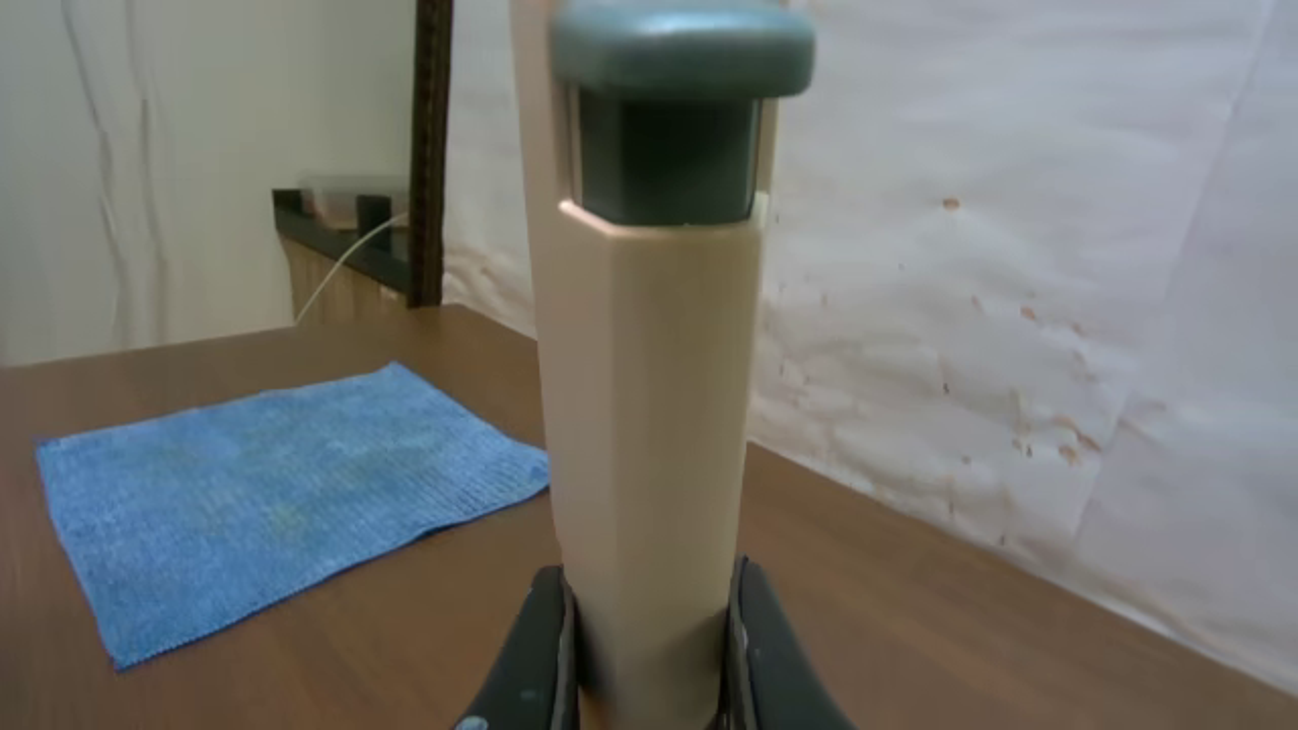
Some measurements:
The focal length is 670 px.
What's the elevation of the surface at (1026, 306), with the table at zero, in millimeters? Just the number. 187
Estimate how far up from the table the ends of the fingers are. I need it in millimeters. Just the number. 228
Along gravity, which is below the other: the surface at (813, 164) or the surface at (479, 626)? surface at (479, 626)
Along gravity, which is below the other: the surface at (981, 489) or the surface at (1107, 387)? surface at (981, 489)
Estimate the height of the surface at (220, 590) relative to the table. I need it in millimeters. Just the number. 0
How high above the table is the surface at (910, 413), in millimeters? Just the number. 82
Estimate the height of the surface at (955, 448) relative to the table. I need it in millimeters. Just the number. 68
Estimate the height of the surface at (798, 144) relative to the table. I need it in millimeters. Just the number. 276
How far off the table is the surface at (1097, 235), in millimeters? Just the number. 242
